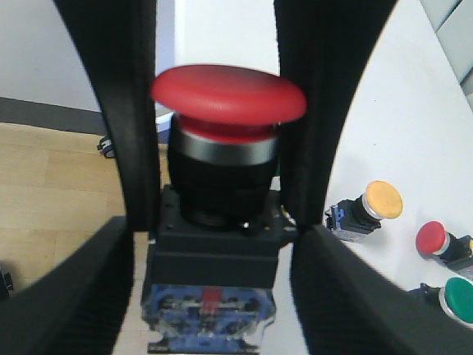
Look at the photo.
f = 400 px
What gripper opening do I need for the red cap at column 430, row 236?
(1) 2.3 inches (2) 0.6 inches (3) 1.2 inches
3
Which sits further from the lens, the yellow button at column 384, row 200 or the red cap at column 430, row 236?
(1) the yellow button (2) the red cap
2
